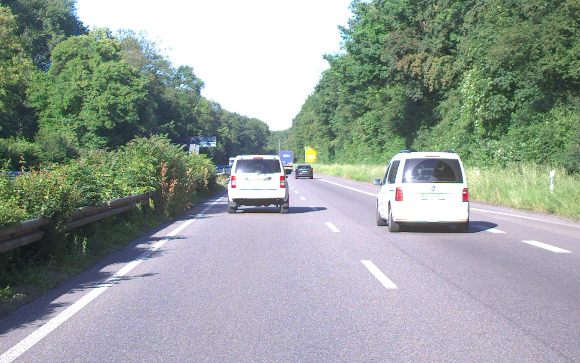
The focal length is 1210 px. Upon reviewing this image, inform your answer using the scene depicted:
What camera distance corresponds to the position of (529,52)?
52.7 metres

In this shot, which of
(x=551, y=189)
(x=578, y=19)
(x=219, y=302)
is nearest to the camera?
(x=219, y=302)

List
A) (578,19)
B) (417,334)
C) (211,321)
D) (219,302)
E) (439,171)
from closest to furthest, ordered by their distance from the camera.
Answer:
(417,334)
(211,321)
(219,302)
(439,171)
(578,19)

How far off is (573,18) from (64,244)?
3085cm

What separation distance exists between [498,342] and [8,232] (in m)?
6.00

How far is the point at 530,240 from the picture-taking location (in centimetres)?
2382

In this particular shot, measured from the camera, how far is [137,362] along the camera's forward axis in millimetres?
9144

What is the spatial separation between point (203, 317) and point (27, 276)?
11.6 ft

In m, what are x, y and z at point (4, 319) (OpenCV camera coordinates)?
(-2.76, 1.32, 11.67)

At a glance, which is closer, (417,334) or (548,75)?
(417,334)

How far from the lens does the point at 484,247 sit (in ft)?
71.1

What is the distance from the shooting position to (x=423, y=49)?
79923 mm

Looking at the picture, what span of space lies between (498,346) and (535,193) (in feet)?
93.7

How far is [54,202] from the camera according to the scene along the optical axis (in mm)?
16505

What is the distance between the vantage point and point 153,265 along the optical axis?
17.7 metres

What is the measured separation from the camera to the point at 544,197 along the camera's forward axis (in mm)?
37022

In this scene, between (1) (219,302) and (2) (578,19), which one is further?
(2) (578,19)

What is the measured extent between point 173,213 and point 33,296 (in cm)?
1846

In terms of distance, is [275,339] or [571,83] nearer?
[275,339]

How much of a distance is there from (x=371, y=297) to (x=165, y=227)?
13250 millimetres

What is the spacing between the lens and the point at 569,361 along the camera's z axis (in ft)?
30.9

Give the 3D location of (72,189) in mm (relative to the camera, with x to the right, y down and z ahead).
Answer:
(-3058, 109, 16908)

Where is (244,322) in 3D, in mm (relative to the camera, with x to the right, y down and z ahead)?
(-442, 1347, 11568)
